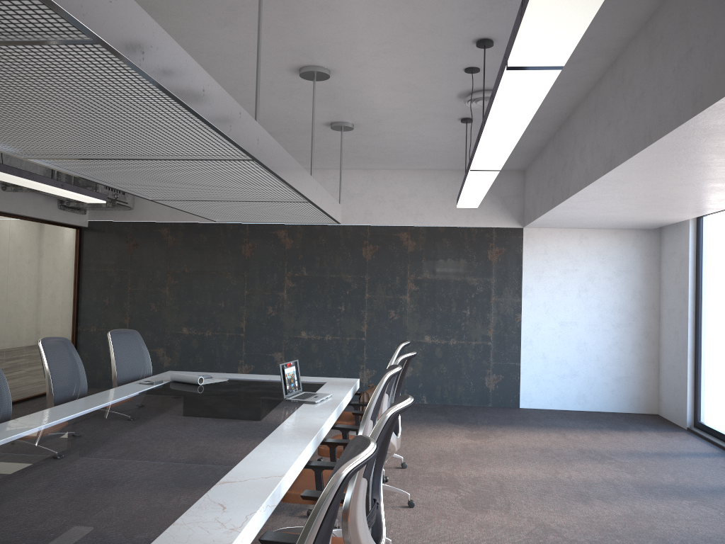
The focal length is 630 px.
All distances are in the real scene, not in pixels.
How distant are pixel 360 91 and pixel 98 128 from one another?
10.0ft

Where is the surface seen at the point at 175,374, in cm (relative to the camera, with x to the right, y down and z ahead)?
(-165, 91, 557)

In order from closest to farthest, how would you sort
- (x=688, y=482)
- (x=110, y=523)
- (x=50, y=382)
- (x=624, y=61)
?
(x=110, y=523)
(x=624, y=61)
(x=50, y=382)
(x=688, y=482)

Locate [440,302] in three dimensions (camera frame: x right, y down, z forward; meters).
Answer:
(1.11, 0.43, 8.99)

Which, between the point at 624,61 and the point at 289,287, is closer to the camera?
the point at 624,61

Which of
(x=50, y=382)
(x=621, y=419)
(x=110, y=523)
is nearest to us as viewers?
(x=110, y=523)

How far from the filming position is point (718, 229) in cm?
717

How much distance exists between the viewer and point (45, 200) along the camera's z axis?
27.9ft

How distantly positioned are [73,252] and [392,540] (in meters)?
7.30

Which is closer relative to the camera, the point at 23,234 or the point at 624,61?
the point at 624,61

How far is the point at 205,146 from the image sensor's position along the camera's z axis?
125 inches

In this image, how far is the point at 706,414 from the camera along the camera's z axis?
7.35 metres

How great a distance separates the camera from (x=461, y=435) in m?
7.06

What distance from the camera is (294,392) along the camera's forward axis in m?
4.92

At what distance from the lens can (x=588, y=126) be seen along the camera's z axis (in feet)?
17.6

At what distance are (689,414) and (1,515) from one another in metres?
7.61

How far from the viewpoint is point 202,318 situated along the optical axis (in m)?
9.34

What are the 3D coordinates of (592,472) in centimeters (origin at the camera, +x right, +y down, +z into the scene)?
(209, 183, 571)

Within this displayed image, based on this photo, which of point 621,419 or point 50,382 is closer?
point 50,382

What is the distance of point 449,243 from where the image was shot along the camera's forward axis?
900 cm

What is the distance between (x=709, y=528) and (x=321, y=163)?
629 cm

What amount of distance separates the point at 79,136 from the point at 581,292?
7325 mm

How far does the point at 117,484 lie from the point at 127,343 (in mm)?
3474
